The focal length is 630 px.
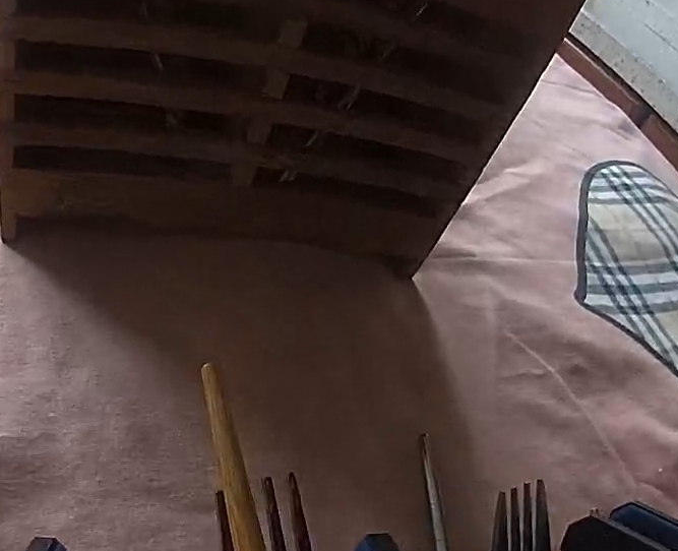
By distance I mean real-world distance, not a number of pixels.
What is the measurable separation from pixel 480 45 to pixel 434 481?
0.117m

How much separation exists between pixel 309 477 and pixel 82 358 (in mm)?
64

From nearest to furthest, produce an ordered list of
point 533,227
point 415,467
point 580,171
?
point 415,467 < point 533,227 < point 580,171

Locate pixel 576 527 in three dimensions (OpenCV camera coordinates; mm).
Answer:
(67, 63, 150)

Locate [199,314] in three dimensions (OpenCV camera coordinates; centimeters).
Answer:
(-3.8, 1.1, 17.0)

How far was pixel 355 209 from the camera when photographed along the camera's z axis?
19.6cm

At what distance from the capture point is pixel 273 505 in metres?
0.137

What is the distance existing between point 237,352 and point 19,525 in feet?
0.243

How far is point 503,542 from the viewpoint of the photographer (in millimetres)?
154

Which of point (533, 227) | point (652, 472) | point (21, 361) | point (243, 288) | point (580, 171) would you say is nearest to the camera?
point (21, 361)

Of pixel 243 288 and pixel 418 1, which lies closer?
pixel 418 1

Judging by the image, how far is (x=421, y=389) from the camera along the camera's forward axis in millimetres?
184

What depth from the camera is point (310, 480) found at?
14.7 centimetres

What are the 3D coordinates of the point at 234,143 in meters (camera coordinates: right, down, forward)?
(-0.027, -0.036, 0.167)

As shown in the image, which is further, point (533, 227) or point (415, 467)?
point (533, 227)

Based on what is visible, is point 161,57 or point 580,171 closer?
point 161,57

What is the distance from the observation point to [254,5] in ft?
0.455

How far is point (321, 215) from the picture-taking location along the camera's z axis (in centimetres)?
19.4

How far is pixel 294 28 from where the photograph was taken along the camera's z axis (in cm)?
14.6

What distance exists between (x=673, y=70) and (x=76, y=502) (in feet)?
2.256

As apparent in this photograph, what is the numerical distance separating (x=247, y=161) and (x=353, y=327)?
0.193ft

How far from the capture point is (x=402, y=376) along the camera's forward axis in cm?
18.4

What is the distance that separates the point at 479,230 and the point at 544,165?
0.349 feet
